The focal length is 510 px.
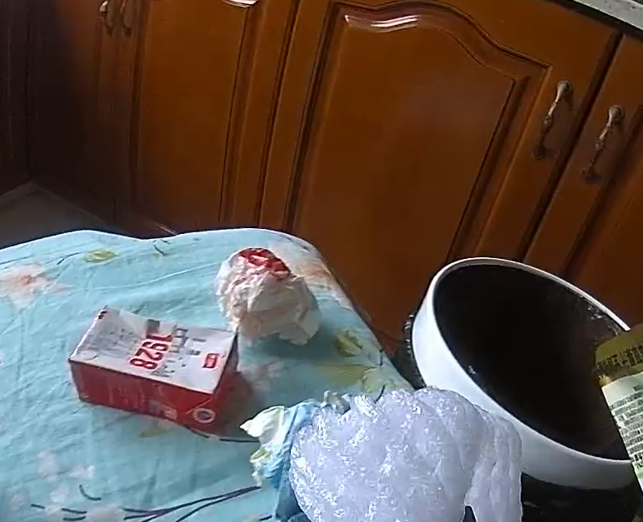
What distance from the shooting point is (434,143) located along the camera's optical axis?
730 millimetres

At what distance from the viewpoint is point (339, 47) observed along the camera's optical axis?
0.754 m

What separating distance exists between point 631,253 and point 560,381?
32.5 centimetres

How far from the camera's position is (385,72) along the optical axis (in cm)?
72.9

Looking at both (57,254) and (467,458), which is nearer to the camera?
(467,458)

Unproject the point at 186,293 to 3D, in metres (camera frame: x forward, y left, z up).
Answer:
(0.383, 0.100, -0.021)

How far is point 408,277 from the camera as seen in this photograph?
83.8 centimetres

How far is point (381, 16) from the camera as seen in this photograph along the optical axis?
70.0cm

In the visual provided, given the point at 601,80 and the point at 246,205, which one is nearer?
the point at 601,80

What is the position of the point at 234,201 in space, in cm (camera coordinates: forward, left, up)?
(98.3, 16.2, 11.4)

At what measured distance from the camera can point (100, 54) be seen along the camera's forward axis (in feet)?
3.416

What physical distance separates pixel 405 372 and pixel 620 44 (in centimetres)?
50.2

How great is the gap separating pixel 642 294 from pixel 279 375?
0.577 metres

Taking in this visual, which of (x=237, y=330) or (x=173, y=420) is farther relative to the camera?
(x=237, y=330)

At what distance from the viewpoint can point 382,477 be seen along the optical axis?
0.112 meters

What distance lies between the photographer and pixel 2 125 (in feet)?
3.924

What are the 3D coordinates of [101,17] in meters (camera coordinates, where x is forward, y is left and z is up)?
(0.999, 0.486, 0.555)

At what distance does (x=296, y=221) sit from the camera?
0.924m

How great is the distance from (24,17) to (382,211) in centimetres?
107.1

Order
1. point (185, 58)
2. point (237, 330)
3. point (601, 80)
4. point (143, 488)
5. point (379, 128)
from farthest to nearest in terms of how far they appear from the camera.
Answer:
point (185, 58) > point (379, 128) > point (601, 80) > point (237, 330) > point (143, 488)

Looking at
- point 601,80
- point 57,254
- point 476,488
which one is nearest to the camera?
point 476,488

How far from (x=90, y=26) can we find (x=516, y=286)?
3.539 feet

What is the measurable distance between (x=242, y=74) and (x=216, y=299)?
602 millimetres
